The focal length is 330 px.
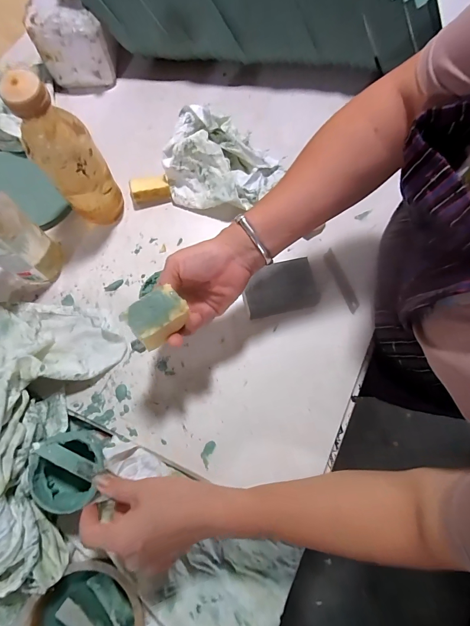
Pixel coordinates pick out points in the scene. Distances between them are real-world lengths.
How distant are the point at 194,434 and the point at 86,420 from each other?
0.14 metres

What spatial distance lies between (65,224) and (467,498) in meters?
0.57

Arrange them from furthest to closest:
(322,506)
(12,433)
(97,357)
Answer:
(97,357) > (12,433) > (322,506)

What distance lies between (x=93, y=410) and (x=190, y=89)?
0.54m

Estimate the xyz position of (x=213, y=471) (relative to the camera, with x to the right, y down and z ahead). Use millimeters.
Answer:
(-25, 193, 401)

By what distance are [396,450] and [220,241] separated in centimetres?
123.4

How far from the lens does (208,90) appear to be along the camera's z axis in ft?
1.93

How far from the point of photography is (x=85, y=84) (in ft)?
1.90

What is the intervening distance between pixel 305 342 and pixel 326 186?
0.21 m

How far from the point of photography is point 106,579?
37.8cm

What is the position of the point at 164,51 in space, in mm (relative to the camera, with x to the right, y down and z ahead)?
(-114, -428, 559)

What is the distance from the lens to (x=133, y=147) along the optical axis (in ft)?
1.78

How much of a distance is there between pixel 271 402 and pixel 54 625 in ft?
1.15

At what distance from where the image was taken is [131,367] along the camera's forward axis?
1.465ft

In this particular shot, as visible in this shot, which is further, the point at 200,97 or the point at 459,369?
the point at 200,97

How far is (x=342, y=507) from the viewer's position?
0.32m

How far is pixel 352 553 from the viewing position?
0.985 feet

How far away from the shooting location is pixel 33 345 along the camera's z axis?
1.389ft

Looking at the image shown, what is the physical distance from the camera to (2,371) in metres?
0.39

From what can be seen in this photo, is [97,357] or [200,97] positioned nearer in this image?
[97,357]

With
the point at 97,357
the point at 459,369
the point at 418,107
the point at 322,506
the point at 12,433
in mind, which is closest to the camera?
the point at 459,369

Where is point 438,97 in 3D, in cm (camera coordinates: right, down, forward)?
(16.1, -17.0, 26.3)

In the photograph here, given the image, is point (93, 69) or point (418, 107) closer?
point (418, 107)
